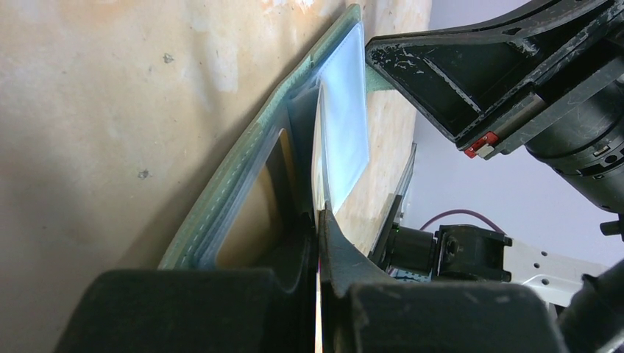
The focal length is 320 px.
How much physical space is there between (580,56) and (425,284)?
19.3 cm

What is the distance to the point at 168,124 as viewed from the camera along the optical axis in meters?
0.074

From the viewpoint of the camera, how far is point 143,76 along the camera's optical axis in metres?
0.066

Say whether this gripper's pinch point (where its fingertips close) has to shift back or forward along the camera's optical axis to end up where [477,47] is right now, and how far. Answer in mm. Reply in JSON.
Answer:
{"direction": "forward", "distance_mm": 28}

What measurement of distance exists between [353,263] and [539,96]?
0.154 meters

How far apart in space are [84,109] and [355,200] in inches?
8.94

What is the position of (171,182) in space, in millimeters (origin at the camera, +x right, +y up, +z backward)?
(-36, -1, -78)

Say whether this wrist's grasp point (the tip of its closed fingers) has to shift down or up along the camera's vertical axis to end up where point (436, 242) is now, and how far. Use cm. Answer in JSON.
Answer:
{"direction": "down", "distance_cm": 7.2}

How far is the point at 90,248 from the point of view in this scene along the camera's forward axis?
0.062 m

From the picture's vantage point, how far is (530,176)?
0.642m

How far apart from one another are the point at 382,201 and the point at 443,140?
1.162ft

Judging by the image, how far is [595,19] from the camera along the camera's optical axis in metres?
0.150

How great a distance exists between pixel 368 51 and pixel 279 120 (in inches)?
4.18

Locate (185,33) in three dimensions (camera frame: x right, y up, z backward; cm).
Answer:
(-3.1, 3.3, -7.3)

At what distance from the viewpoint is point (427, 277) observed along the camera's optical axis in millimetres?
33

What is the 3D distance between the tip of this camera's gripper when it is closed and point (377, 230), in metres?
0.279

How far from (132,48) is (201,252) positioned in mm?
50

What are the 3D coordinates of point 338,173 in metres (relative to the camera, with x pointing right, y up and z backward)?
(0.012, 0.001, -0.179)

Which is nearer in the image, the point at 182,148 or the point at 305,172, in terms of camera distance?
the point at 182,148

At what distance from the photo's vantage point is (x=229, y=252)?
0.101 metres

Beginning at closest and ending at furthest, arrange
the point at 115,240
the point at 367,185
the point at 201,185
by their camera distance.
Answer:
1. the point at 115,240
2. the point at 201,185
3. the point at 367,185

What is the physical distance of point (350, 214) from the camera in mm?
262

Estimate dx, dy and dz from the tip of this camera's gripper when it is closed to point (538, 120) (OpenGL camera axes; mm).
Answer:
(121, 50, -24)

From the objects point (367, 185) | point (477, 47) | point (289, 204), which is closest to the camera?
point (289, 204)

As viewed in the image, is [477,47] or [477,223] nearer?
[477,47]

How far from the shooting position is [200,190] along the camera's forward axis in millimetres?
88
